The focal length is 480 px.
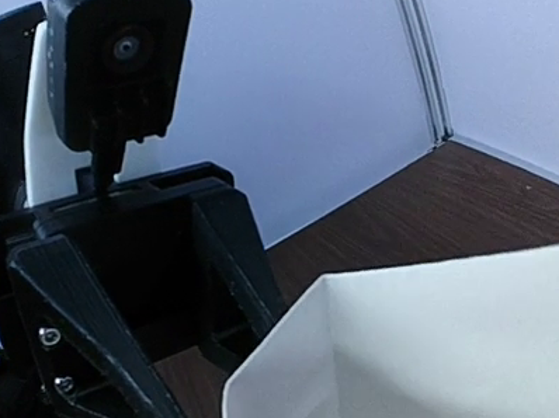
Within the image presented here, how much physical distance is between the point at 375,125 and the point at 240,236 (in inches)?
26.58

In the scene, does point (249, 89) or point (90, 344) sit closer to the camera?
point (90, 344)

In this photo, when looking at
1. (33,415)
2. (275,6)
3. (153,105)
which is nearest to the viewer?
(153,105)

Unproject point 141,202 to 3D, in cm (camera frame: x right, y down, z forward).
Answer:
(-4.5, -0.2, 15.2)

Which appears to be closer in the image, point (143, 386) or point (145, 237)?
point (143, 386)

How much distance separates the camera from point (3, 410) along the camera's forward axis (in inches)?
15.92

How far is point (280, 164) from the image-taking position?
73.1cm

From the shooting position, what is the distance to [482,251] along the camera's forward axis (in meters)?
0.543

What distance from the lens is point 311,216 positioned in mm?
764

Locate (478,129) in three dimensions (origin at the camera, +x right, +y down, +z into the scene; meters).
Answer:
(0.334, -0.131, 0.746)

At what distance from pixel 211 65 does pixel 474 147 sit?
1.424 ft

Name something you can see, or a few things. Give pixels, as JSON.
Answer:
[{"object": "sheet", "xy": [429, 403]}]

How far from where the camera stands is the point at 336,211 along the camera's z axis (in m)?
0.721

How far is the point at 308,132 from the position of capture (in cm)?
73.3

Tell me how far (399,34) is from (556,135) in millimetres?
306

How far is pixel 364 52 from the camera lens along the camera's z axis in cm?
72.8

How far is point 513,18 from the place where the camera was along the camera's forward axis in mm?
560

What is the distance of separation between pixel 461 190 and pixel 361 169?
0.636 ft
